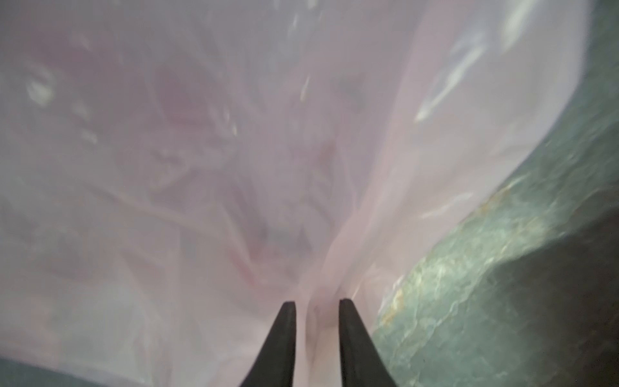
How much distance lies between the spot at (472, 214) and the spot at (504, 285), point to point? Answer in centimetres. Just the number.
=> 4.6
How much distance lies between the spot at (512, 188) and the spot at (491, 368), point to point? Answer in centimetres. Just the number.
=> 11.2
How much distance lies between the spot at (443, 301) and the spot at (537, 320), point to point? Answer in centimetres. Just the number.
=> 5.2
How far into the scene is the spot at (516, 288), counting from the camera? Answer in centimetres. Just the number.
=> 13.2
